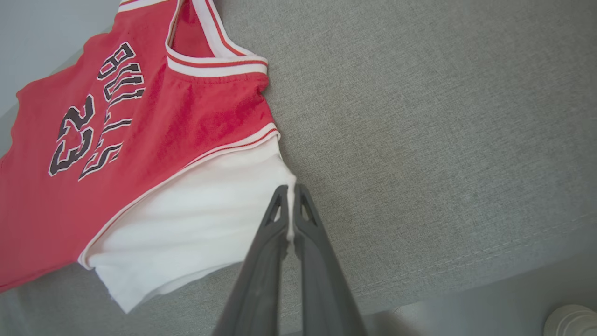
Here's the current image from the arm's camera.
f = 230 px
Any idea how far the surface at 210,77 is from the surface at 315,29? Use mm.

around 103 mm

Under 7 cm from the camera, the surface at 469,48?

no

